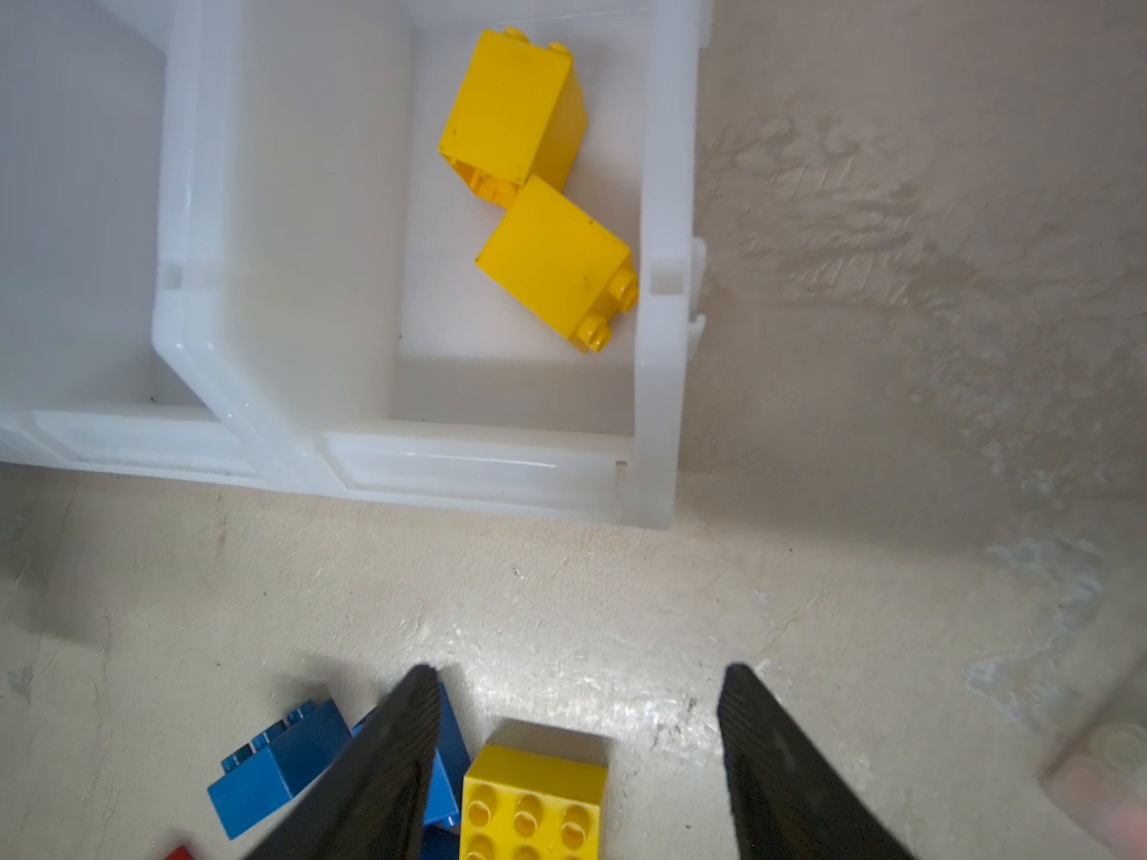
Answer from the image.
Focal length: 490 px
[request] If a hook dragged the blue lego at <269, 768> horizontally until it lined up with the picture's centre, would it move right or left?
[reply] right
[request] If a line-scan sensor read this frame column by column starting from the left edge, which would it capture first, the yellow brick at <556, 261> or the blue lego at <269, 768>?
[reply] the blue lego
